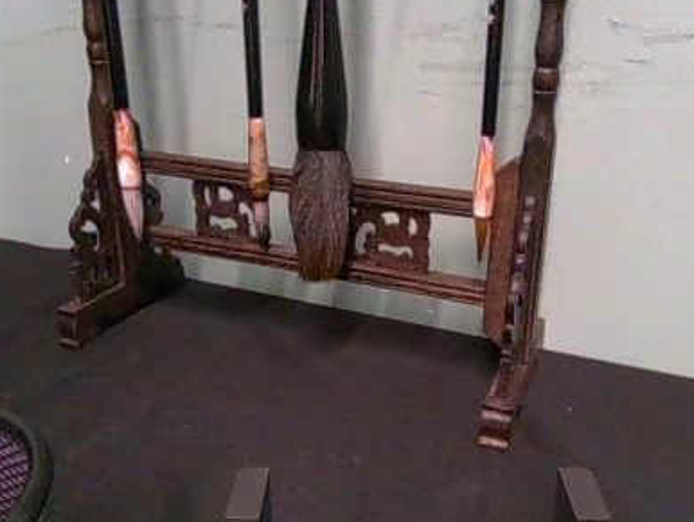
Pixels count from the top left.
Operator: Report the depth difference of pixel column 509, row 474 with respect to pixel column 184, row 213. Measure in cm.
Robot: -18.1cm
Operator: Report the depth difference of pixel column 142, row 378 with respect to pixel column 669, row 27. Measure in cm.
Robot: 6.5cm
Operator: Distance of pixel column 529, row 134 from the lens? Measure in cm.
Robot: 31.4cm
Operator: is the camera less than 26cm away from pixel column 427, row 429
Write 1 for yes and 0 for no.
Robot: 0
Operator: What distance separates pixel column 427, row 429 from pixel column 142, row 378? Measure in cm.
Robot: 15.8cm
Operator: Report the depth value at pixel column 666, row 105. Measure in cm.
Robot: 33.6cm
